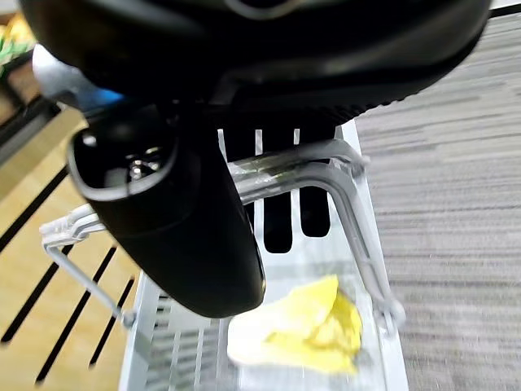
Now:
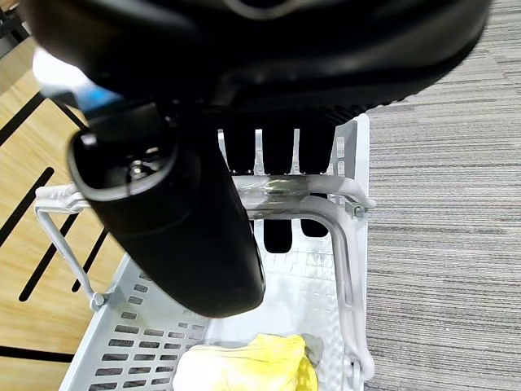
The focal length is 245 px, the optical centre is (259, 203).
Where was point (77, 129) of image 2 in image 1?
hidden
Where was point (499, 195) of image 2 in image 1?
out of view
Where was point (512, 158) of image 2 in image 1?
out of view
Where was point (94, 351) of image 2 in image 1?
out of view
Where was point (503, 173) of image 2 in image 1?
out of view
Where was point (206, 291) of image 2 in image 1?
on the gripper
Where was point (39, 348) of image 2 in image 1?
out of view
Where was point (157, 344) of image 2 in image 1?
out of view
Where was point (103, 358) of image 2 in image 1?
out of view
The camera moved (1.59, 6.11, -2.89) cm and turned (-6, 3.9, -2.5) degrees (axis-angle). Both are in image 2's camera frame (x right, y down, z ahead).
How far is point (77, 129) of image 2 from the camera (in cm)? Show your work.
Match in image 1: hidden, so can't triangulate
Depth by eye: about 57.6 cm
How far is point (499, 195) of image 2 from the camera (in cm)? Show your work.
Match in image 1: out of view, so can't triangulate
Depth by eye: about 61.4 cm
